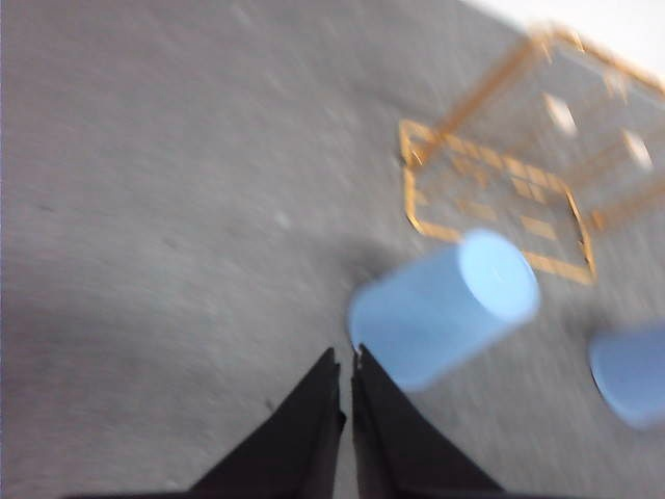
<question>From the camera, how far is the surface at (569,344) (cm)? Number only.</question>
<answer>43.7</answer>
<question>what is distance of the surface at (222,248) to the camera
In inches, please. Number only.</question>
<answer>12.9</answer>
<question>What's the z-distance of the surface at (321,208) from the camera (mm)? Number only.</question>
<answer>384</answer>
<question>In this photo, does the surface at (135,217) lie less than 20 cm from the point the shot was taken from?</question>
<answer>No</answer>
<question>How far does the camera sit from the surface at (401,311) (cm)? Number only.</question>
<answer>30.0</answer>
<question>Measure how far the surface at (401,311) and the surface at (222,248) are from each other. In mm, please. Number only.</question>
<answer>130</answer>
